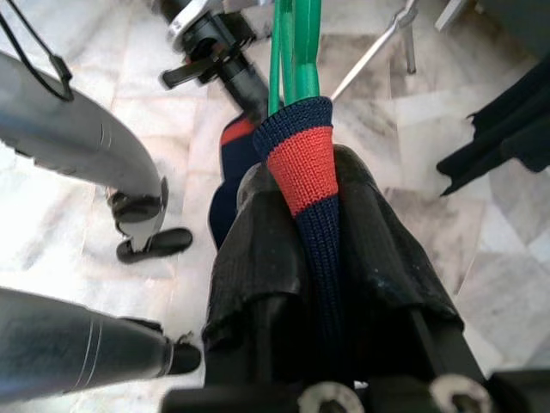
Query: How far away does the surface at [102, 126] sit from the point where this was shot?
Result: around 401 mm
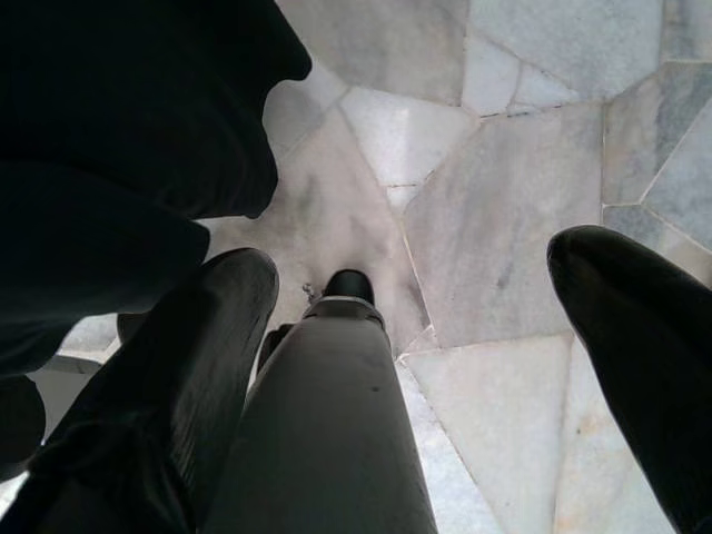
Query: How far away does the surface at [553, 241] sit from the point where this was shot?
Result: around 103 mm
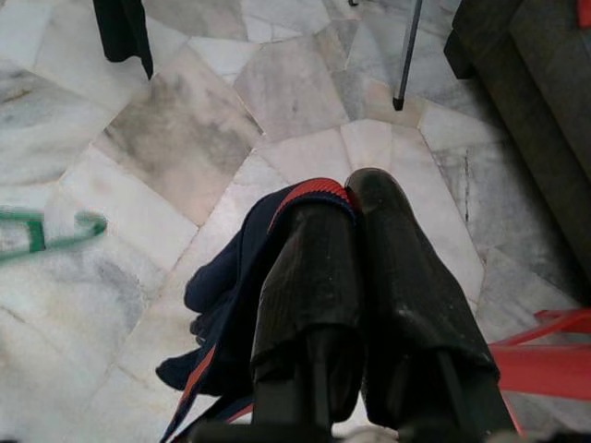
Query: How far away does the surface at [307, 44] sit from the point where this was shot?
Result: around 1043 mm
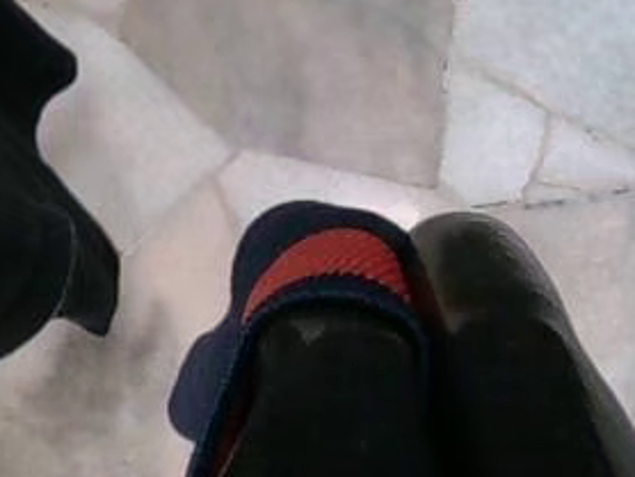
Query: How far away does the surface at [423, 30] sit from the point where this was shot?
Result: around 736 mm
